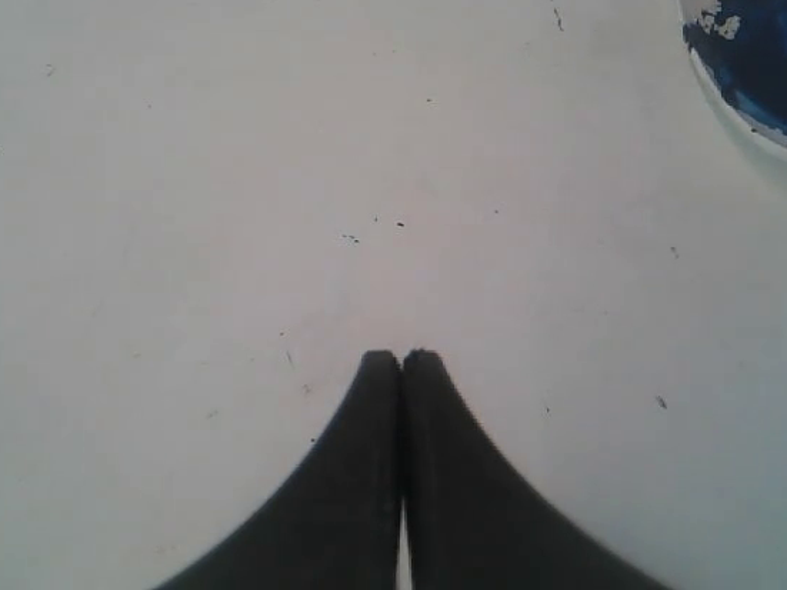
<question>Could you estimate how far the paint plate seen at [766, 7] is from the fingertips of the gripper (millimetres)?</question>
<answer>About 394 millimetres.</answer>
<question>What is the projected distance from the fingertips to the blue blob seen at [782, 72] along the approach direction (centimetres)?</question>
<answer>About 27.0 centimetres.</answer>
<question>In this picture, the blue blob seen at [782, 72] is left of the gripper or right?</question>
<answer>Right.</answer>
